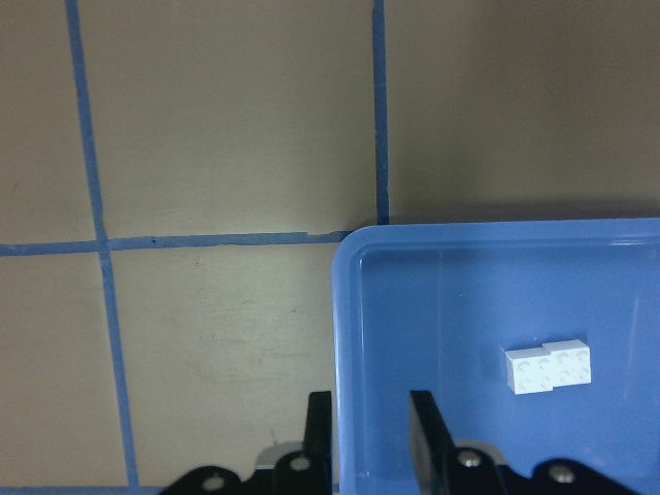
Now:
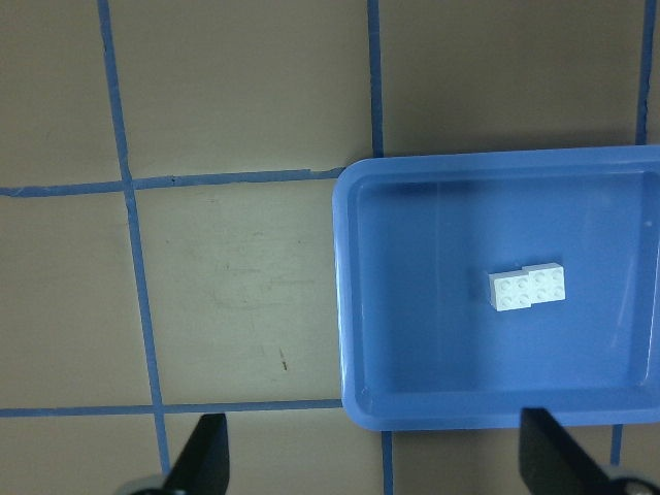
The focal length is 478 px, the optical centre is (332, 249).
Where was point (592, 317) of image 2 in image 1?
[619, 399]
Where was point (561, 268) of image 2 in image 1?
[587, 349]
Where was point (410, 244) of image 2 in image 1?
[418, 317]
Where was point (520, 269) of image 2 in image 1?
[540, 347]
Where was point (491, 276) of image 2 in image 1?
[508, 355]
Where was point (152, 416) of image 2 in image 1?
out of view
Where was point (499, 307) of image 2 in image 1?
[517, 390]
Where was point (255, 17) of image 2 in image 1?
[248, 64]
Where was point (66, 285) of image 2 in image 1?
[33, 353]
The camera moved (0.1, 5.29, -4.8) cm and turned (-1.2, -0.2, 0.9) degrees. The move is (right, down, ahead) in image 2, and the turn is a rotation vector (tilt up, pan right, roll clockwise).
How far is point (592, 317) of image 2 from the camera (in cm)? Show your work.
Match in image 1: (619, 399)
Lens distortion: small
With the camera's turn undone = (619, 399) rotated by (1.2, 0.2, -0.9) degrees = (622, 384)
Disparity in y = 384 − 317 = 67 px
Pixels from centre = 384 − 249 = 135 px
Depth = (focal length × move down − pixels from centre × move ahead) ÷ disparity = (478 × 5.29 − 135 × (-4.8)) ÷ 67 = (2528.62 − (-648)) ÷ 67 = 3176.62 ÷ 67 = 47.4 cm
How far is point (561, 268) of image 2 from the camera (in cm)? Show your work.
Match in image 1: (587, 349)
Lens distortion: small
With the camera's turn undone = (587, 349) rotated by (1.2, 0.2, -0.9) degrees = (590, 335)
Disparity in y = 335 − 268 = 67 px
Pixels from centre = 335 − 249 = 86 px
Depth = (focal length × move down − pixels from centre × move ahead) ÷ disparity = (478 × 5.29 − 86 × (-4.8)) ÷ 67 = (2528.62 − (-412.8)) ÷ 67 = 2941.42 ÷ 67 = 43.9 cm
